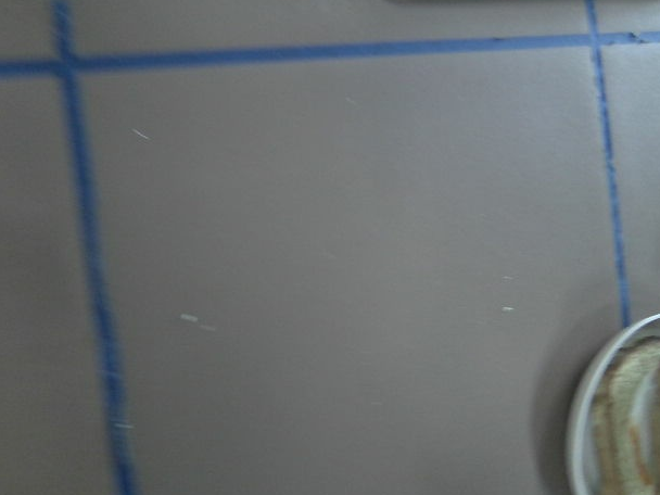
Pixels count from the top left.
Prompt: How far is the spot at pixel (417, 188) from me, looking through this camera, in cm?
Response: 36.2 centimeters, roughly.

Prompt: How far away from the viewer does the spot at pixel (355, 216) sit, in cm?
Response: Approximately 34.4 centimeters.

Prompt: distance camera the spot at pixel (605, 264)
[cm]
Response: Approximately 42.6 centimeters.

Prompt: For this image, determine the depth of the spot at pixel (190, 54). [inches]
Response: Estimated at 12.1 inches.

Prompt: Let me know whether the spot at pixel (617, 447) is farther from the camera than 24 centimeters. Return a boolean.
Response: True

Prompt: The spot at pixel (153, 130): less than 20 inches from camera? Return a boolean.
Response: True

